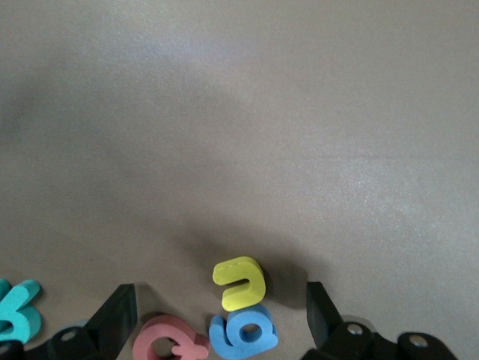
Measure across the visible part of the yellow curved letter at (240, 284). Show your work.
True span ≈ 2.5 cm
Endpoints: (232, 259), (248, 306)
Span in the image = √((248 − 232)² + (306 − 259)²) = 50 px
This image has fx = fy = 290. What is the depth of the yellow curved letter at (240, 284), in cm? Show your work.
Distance from the camera = focal length × true span ÷ span in the image = 290 × 2.5 ÷ 50 = 14.5 cm
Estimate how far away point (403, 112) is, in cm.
14.2
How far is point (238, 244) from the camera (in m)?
0.150
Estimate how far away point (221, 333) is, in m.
0.147
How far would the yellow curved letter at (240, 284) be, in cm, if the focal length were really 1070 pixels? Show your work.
Distance from the camera = focal length × true span ÷ span in the image = 1070 × 2.5 ÷ 50 = 53.5 cm
